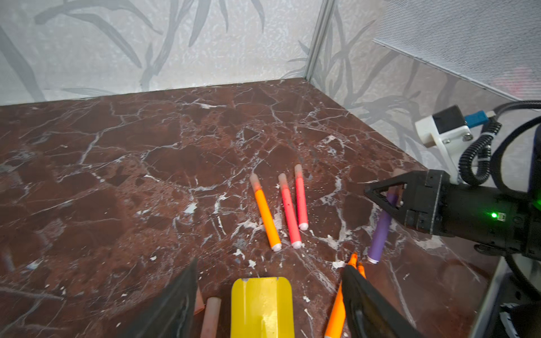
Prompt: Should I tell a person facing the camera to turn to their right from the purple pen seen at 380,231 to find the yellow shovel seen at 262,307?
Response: Yes.

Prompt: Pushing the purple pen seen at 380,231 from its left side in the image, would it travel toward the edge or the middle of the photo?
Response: The edge.

